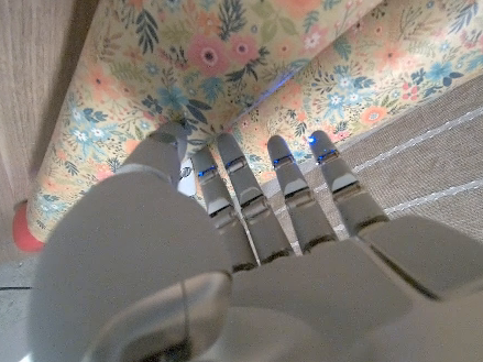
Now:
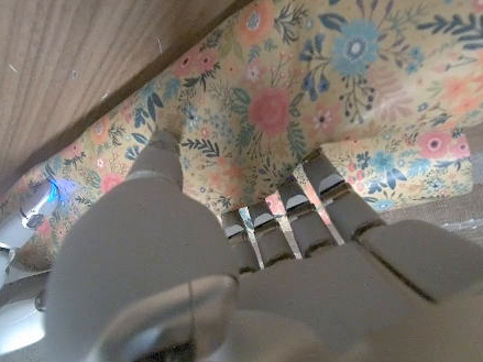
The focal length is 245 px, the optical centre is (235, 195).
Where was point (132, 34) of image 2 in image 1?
out of view
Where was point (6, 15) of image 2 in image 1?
out of view
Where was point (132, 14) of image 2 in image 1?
out of view
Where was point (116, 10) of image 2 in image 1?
out of view
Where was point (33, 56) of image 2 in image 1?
out of view
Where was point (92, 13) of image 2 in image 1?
out of view
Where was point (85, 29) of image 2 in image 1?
out of view
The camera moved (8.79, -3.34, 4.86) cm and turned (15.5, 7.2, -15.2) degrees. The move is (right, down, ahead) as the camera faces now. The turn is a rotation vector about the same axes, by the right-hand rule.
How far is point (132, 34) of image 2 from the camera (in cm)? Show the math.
In image 1: out of view, so can't triangulate
Estimated depth ≈ 12.0 cm
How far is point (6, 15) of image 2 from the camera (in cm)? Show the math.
In image 1: out of view, so can't triangulate
Estimated depth ≈ 11.0 cm
